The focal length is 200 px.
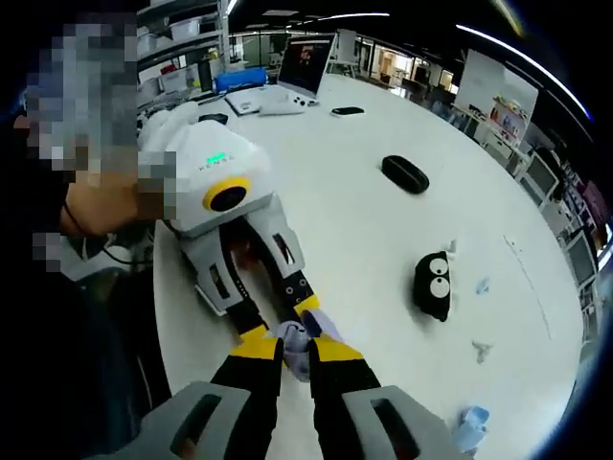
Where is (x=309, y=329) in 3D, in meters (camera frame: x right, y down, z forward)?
(0.008, 0.062, 0.137)

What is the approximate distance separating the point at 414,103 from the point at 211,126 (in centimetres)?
117.7

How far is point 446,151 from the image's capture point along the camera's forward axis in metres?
0.418

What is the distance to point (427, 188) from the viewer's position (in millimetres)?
278

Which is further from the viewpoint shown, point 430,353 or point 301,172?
point 301,172

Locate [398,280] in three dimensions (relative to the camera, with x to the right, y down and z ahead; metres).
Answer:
(0.109, 0.040, 0.199)

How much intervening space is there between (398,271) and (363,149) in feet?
0.880

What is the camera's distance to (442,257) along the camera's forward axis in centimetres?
17.4

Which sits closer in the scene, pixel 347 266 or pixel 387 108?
pixel 347 266

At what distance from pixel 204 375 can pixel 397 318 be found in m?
0.190

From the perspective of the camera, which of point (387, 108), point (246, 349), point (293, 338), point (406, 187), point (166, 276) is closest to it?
point (246, 349)

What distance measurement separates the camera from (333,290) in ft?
0.628

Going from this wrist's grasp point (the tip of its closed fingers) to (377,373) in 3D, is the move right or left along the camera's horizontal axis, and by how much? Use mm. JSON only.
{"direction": "right", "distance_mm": 59}

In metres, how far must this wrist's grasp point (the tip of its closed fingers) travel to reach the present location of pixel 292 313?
0.030

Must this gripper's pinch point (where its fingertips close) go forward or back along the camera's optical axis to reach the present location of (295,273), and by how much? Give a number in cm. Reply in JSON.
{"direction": "forward", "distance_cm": 2.6}

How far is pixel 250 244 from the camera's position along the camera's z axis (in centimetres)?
18.2

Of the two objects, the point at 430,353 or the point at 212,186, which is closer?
the point at 212,186

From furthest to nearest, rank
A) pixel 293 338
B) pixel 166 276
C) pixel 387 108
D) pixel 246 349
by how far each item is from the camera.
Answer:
pixel 387 108
pixel 166 276
pixel 293 338
pixel 246 349

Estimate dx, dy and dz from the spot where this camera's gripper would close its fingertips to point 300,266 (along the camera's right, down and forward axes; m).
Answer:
(-0.010, -0.037, 0.028)

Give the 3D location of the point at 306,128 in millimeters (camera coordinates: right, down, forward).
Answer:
(16, -255, 401)

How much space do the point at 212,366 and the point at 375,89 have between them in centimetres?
133.2

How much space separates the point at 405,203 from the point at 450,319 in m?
0.177

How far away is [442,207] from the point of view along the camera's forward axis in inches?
10.72

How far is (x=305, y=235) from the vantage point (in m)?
0.230

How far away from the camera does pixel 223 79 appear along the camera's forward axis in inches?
28.08

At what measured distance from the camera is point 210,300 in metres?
0.134

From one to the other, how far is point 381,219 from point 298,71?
64.7cm
